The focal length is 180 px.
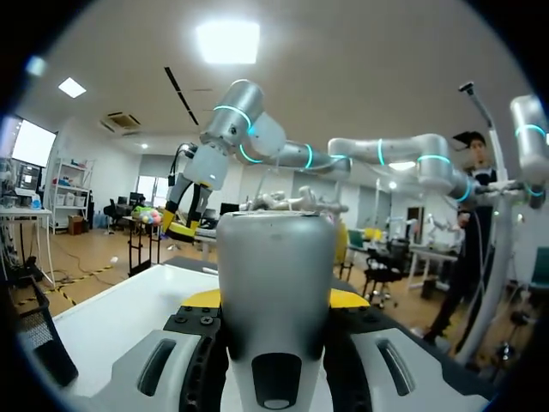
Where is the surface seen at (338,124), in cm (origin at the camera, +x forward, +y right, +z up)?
(266.8, 99.3, 147.4)

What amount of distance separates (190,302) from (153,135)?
193.51 inches

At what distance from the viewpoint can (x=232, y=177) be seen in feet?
15.06

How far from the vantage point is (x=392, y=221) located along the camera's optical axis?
426.8cm

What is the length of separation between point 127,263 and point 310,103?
3.56m

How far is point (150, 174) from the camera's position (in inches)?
164.52

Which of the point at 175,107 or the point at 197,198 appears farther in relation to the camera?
the point at 175,107

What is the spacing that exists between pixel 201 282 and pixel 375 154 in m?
0.70

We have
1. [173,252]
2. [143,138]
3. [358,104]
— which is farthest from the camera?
[143,138]

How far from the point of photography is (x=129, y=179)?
3954 millimetres

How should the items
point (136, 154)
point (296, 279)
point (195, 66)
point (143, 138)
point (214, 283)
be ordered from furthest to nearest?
point (136, 154)
point (143, 138)
point (195, 66)
point (214, 283)
point (296, 279)

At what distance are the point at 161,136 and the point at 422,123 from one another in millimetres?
5328

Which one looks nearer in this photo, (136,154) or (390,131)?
(390,131)

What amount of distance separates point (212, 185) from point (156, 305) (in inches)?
10.98

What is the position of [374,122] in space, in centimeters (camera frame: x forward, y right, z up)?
(232.7, 150.6, 142.0)

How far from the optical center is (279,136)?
45.8 cm

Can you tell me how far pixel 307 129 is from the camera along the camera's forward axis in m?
3.04

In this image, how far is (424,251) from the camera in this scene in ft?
7.96

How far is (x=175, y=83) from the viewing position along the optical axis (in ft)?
5.75

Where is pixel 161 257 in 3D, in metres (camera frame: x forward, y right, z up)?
(2.680, -2.080, -0.795)

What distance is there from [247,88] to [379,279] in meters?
2.37

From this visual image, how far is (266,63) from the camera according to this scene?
1537 millimetres

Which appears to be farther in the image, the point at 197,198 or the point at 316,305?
the point at 197,198
